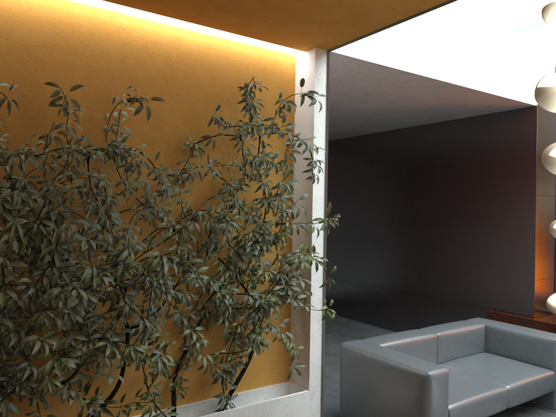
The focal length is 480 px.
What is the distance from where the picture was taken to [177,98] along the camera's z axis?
3.29 meters

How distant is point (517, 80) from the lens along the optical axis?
17.2ft

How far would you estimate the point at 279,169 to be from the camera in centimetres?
377

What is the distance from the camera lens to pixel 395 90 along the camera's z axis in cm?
491

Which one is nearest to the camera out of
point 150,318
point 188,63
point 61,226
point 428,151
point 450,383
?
point 61,226

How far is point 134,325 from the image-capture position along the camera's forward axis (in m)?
2.94

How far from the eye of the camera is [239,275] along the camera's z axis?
334cm

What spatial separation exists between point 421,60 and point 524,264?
9.09 ft

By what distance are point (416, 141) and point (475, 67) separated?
2087mm

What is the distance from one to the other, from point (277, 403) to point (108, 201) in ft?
6.13

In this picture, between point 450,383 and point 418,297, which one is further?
point 418,297

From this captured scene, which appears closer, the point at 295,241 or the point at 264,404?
the point at 264,404

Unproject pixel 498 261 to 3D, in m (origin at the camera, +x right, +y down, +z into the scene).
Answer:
(2.65, 0.64, 5.79)

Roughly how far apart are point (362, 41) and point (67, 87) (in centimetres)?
230

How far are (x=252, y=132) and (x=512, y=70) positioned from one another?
3.45 m

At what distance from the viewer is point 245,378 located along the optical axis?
3.61m

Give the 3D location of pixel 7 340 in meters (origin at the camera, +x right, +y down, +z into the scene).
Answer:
(-1.43, 0.70, 2.54)

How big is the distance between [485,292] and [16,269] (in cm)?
524

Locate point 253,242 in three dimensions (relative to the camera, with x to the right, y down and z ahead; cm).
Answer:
(-17, 23, 327)

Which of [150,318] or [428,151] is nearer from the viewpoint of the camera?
[150,318]

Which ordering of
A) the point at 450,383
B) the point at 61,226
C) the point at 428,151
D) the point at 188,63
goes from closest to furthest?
the point at 61,226 → the point at 188,63 → the point at 450,383 → the point at 428,151

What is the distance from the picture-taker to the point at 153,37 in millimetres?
3196

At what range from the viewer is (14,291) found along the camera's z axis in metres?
2.75
